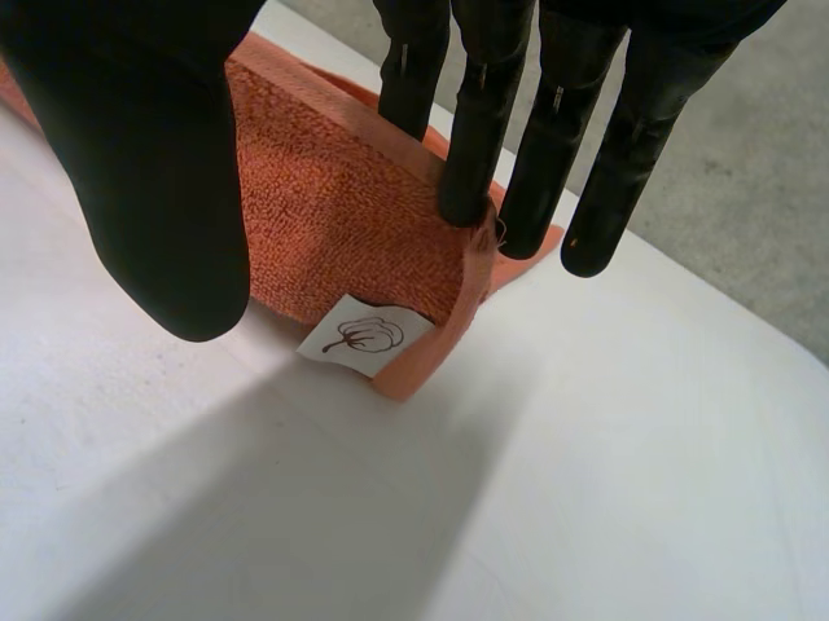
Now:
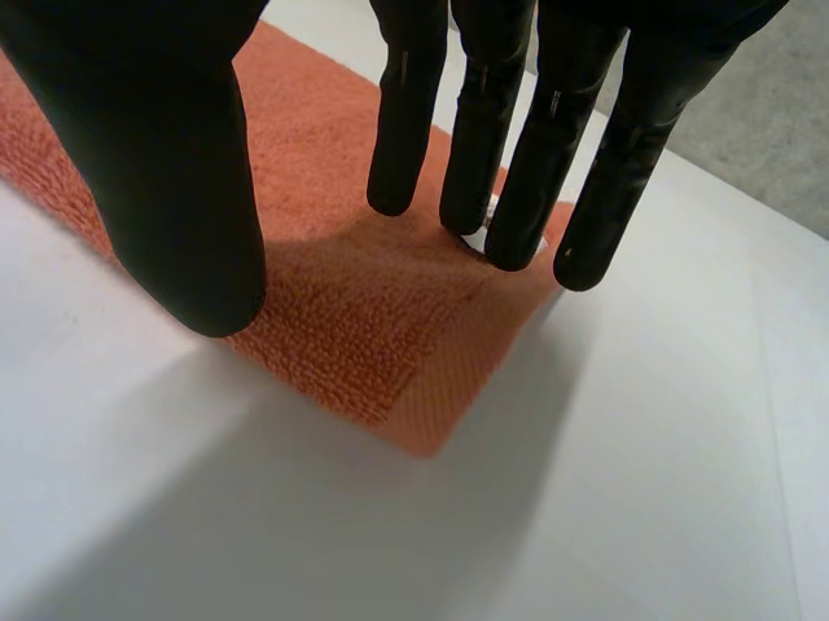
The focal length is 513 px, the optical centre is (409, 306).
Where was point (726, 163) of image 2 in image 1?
[720, 274]
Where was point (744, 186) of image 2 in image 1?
[735, 295]
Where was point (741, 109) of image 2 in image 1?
[735, 229]
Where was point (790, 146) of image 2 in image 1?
[777, 265]
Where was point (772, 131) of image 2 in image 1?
[761, 251]
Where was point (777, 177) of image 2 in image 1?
[765, 291]
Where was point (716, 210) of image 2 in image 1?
[715, 322]
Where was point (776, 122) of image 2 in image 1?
[765, 243]
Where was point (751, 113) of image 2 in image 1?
[744, 233]
